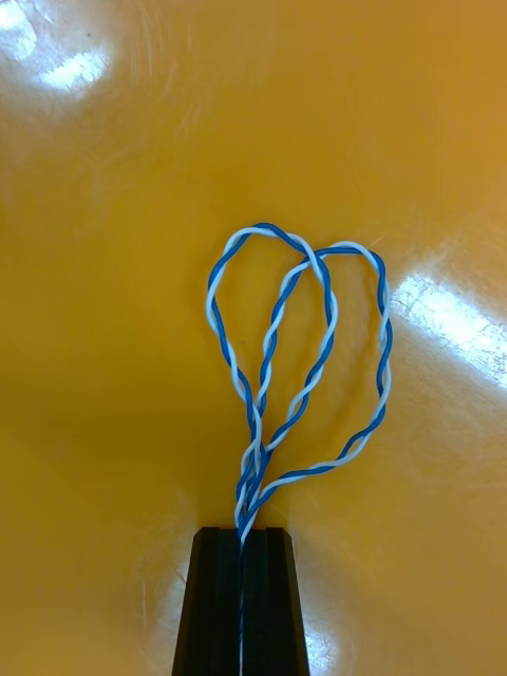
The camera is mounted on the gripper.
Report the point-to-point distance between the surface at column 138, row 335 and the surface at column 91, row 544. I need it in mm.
56 millimeters

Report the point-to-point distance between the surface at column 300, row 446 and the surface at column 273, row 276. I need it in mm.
40 millimeters

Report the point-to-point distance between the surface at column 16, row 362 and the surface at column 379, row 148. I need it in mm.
89 millimeters

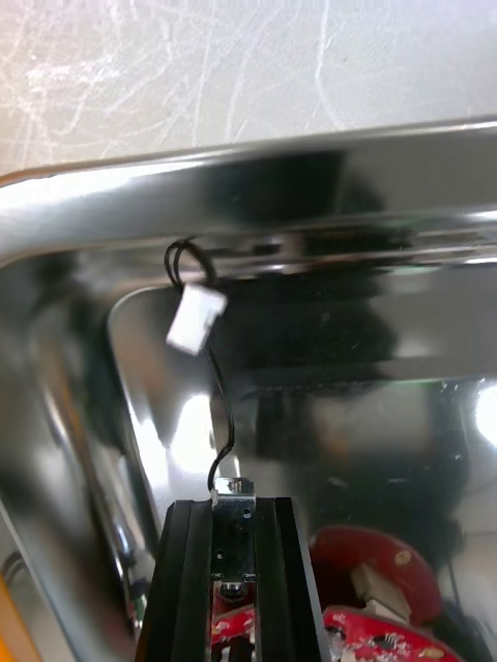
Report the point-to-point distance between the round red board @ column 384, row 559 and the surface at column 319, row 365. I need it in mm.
76 millimeters

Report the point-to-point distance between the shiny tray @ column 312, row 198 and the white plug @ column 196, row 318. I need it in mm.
48 millimeters

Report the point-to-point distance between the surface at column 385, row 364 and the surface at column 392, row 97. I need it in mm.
59 millimeters

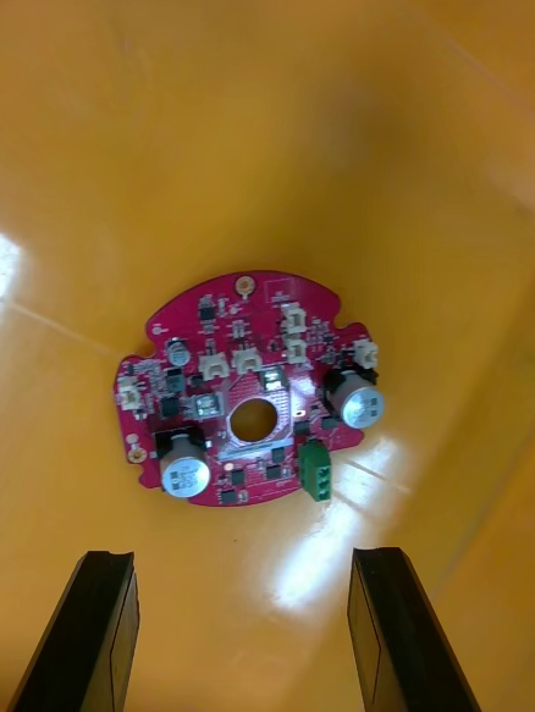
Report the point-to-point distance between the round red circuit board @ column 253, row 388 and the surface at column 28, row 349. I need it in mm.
76 millimeters

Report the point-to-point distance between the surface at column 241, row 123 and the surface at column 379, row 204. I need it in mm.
57 millimeters

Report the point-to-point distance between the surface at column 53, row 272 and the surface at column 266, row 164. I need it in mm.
80 millimeters

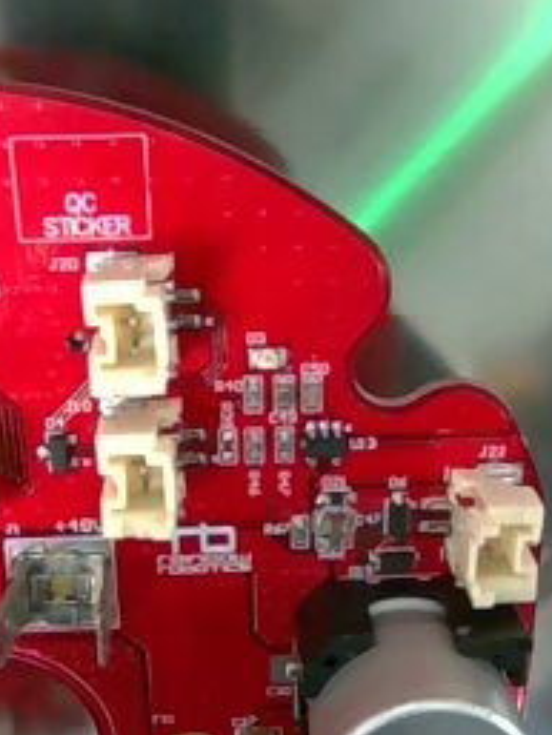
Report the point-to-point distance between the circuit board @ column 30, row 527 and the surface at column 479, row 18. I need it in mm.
60 millimeters

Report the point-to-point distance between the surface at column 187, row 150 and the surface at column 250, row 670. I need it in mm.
46 millimeters

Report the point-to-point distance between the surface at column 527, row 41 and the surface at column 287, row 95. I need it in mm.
22 millimeters

